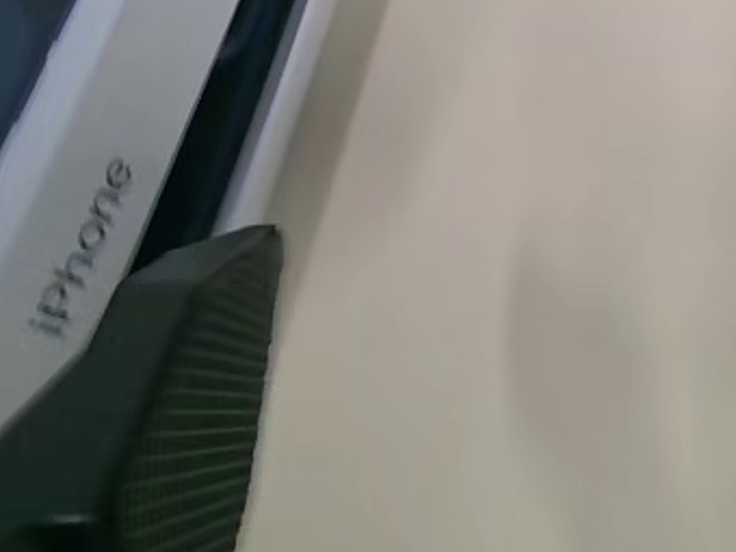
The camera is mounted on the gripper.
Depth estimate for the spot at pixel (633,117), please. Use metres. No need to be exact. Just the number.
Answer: 0.18
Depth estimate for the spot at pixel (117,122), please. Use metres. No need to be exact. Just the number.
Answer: 0.14
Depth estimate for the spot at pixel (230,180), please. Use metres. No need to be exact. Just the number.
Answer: 0.17
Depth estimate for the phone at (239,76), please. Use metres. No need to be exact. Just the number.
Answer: 0.17
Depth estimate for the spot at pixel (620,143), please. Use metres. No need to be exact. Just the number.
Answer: 0.18
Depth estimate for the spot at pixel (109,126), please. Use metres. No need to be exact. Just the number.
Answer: 0.13
